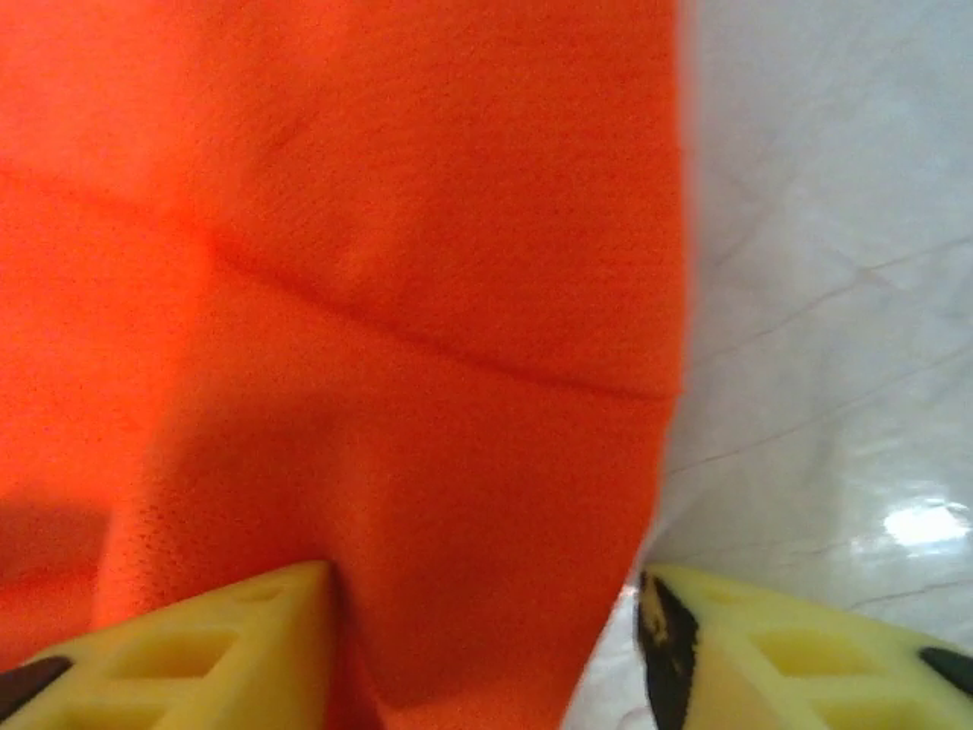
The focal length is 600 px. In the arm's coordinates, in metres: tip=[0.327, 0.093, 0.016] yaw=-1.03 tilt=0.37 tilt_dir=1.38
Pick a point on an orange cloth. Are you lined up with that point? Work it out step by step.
Orange cloth: pixel (342, 257)
Going straight down, the gripper lands at: (489, 592)
Error right in the picture ≈ -0.016 m
Error up in the picture ≈ 0.051 m
Picture right, in the arm's axes = (cos(yaw), sin(yaw)) = (cos(-1.03), sin(-1.03)) = (0.515, -0.857)
Picture up, in the arm's axes = (-sin(yaw), cos(yaw)) = (0.857, 0.515)
Move = error right × picture right + error up × picture up = -0.016 × (0.515, -0.857) + 0.051 × (0.857, 0.515) = (0.035, 0.040) m
Target = tip + move = (0.327, 0.093) + (0.035, 0.040) = (0.362, 0.133) m
Distance to move = √(0.035² + 0.040²) = 0.053 m
Lined up (within 0.02 m)? 0.053 ≥ 0.02, so no
